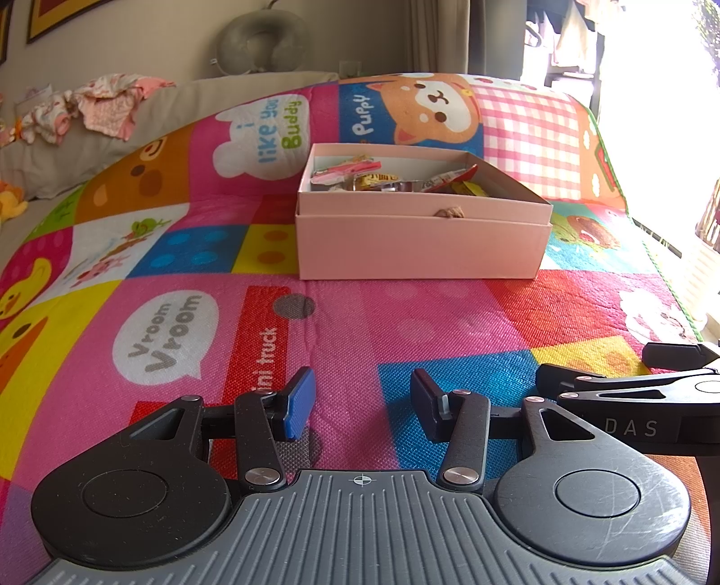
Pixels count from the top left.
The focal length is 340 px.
From where this photo was taken, how far away is the point at 172,207?
14.7in
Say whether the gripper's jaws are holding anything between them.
No, they're empty.
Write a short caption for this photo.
Open pink box on a colorful patchwork mat
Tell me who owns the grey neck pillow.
I can't tell from the photo who owns the neck pillow.
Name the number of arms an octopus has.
An octopus has eight arms.
Please estimate how far the grey neck pillow at pixel 263,42 lies from the point at 237,309.
44.5in
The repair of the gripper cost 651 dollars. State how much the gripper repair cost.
651 dollars
